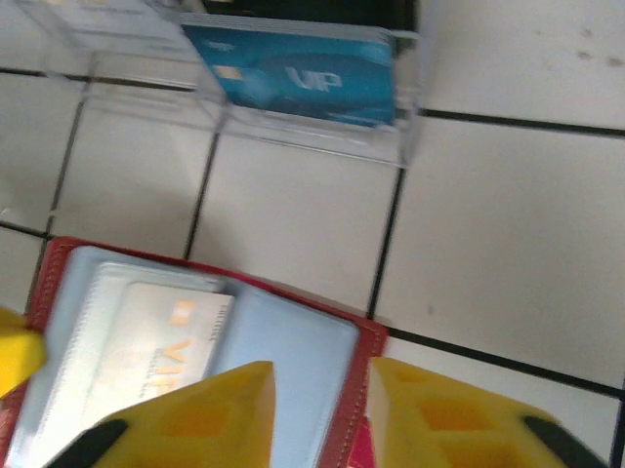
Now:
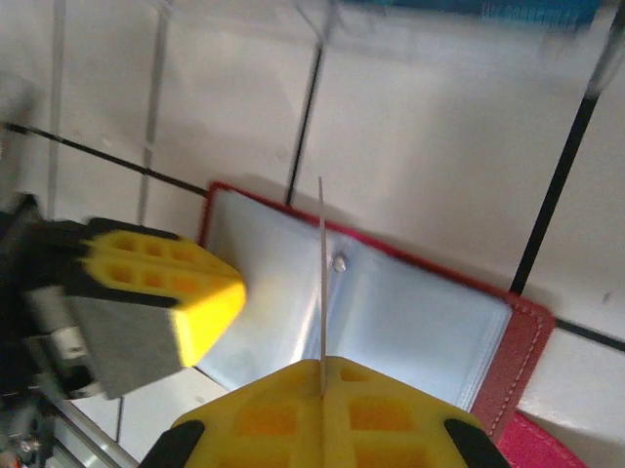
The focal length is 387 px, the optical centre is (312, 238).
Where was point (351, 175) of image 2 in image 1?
[240, 229]
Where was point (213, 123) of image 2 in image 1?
[120, 191]
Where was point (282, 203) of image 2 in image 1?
[181, 257]
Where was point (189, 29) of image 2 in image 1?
[104, 115]
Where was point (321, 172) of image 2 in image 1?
[216, 228]
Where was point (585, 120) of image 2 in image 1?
[400, 184]
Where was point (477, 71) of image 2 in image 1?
[329, 151]
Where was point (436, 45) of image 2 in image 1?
[300, 133]
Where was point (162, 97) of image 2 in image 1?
[71, 170]
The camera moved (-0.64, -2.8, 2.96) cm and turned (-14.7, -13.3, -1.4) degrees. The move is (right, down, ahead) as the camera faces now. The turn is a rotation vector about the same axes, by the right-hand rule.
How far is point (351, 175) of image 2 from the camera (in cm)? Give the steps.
Same point in image 1: (240, 229)
Lens distortion: small
Without the rotation = (240, 229) rotated by (14.7, 13.3, 1.4) degrees = (332, 127)
Parallax in y = 127 − 175 = -48 px
Pixels from centre = 127 − 238 = -111 px
Depth = (focal length × move down − pixels from centre × move ahead) ÷ parallax = (387 × (-2.8) − (-111) × 2.96) ÷ (-48) = (-1083.6 − (-328.56)) ÷ (-48) = -755.04 ÷ (-48) = 15.7 cm
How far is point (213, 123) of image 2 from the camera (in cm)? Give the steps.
Same point in image 1: (120, 191)
Lens distortion: small
Without the rotation = (120, 191) rotated by (14.7, 13.3, 1.4) degrees = (216, 89)
Parallax in y = 89 − 123 = -34 px
Pixels from centre = 89 − 238 = -149 px
Depth = (focal length × move down − pixels from centre × move ahead) ÷ parallax = (387 × (-2.8) − (-149) × 2.96) ÷ (-34) = (-1083.6 − (-441.04)) ÷ (-34) = -642.56 ÷ (-34) = 18.9 cm
